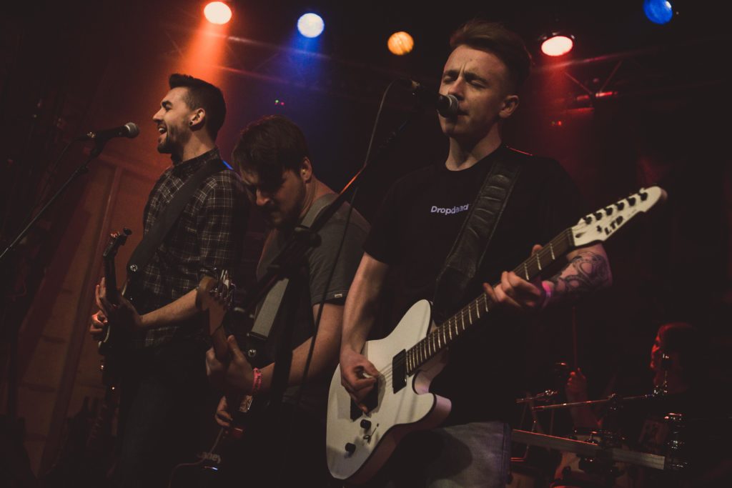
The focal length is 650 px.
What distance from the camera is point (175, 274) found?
3494mm

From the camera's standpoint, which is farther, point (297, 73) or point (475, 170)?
point (297, 73)

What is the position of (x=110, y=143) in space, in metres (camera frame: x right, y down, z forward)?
(-2.82, -1.11, 7.15)

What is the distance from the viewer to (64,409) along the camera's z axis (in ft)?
22.2

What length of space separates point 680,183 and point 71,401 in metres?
6.75

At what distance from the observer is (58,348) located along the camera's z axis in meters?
6.79

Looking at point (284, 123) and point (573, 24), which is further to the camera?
point (573, 24)

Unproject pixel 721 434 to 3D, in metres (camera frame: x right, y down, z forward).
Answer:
(2.37, 1.27, 4.32)

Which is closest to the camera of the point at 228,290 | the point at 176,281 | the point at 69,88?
the point at 228,290

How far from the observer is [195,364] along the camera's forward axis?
322 cm

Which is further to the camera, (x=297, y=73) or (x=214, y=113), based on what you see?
(x=297, y=73)

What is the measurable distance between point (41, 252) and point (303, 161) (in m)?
3.88

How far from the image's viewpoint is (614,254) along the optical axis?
22.6ft

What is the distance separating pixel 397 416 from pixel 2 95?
4753mm

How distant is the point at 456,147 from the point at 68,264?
5534mm

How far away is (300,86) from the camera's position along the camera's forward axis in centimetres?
730

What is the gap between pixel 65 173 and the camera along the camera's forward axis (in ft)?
21.9

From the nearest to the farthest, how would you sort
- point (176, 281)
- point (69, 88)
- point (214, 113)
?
point (176, 281), point (214, 113), point (69, 88)

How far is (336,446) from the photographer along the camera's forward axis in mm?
2559

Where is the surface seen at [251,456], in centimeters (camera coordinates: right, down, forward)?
(-51, 95, 289)

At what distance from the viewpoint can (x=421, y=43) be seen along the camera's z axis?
23.5 ft

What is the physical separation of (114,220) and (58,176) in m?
0.84

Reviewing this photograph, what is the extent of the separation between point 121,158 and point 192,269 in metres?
4.28
